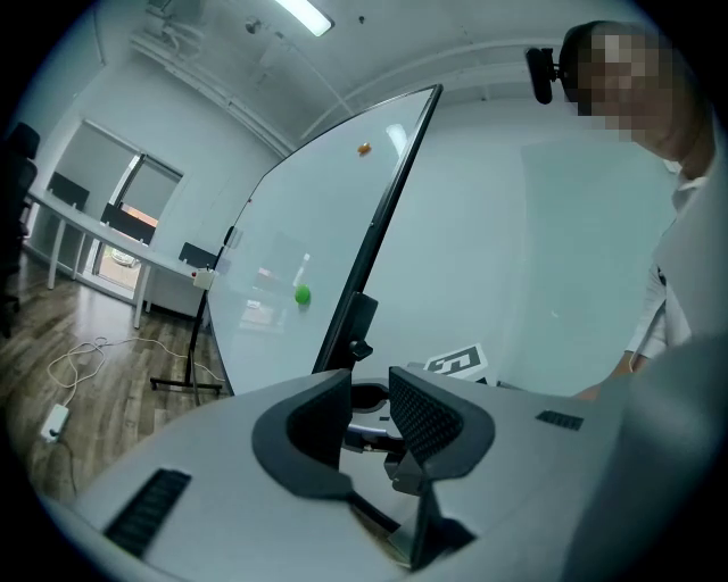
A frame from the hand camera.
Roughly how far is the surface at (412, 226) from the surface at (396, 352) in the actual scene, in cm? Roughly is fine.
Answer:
76
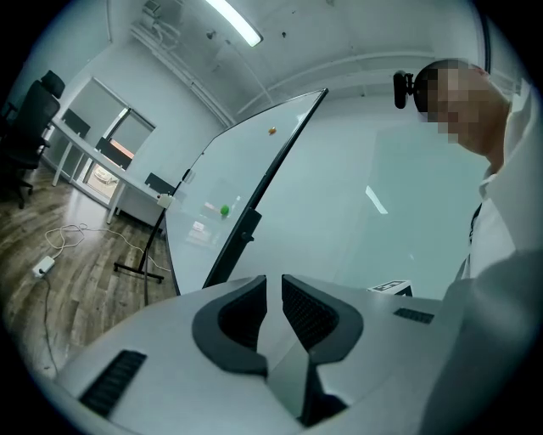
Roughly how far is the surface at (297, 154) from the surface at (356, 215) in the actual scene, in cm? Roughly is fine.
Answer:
101
